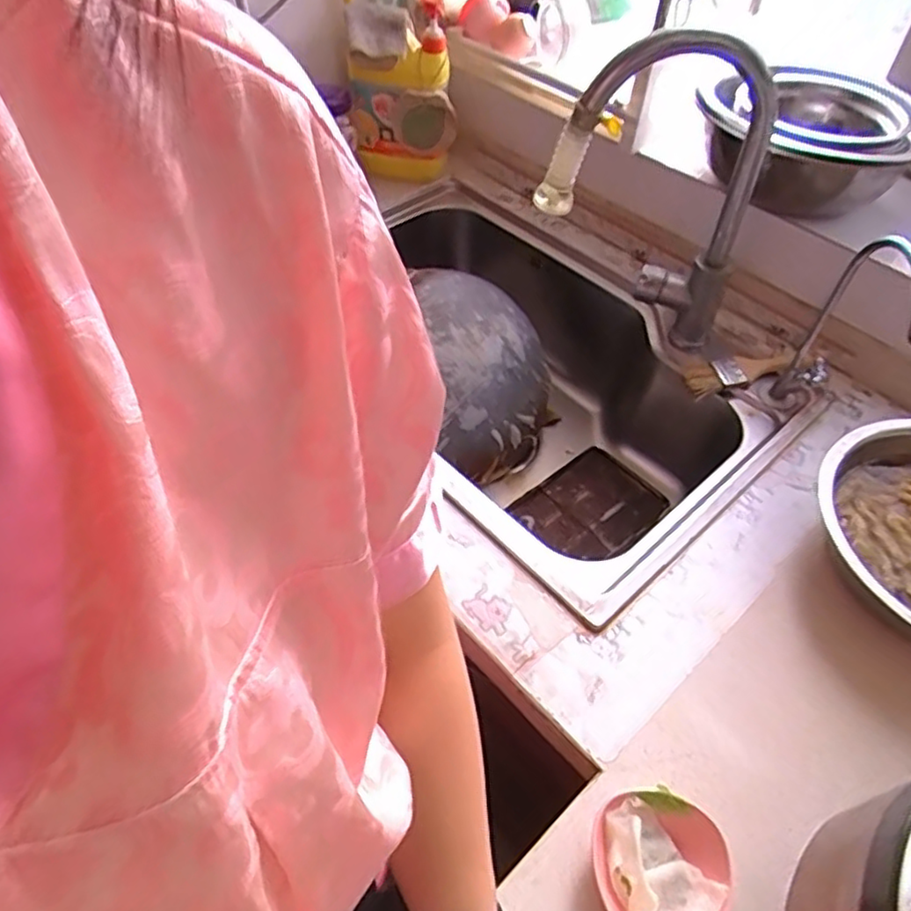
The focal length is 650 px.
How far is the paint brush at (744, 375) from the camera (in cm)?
77.3
